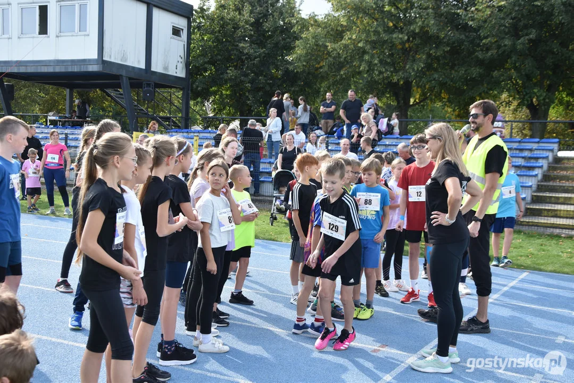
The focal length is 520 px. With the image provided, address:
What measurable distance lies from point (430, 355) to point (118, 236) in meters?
3.20

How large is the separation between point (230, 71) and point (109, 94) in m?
6.74

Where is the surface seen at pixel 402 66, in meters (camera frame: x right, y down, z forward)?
(5.44, -5.88, 24.36)

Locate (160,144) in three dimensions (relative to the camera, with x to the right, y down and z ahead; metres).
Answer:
(-1.01, -0.37, 4.12)

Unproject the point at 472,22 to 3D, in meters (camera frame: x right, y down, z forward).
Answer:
(7.61, -6.94, 21.25)

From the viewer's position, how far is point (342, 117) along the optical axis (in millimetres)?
16531

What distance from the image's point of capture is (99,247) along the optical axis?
10.4ft

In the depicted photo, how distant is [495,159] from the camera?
5.16 m

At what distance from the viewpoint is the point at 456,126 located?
2392cm

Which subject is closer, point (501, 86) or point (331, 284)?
point (331, 284)

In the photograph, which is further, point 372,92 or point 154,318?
point 372,92

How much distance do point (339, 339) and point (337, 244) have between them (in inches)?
38.8

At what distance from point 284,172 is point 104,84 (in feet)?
58.9

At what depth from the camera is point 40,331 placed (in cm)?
543

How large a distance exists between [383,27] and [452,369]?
71.3ft

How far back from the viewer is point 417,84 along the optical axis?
25359 mm

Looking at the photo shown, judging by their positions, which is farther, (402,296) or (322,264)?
(402,296)

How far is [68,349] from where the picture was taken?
4918 millimetres

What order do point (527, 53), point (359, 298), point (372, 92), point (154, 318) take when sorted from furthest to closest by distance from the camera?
1. point (372, 92)
2. point (527, 53)
3. point (359, 298)
4. point (154, 318)

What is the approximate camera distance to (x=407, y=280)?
823cm

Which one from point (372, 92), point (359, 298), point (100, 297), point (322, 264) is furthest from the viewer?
point (372, 92)

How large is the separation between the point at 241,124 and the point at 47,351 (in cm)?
2463

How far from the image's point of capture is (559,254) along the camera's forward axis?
10.4 meters
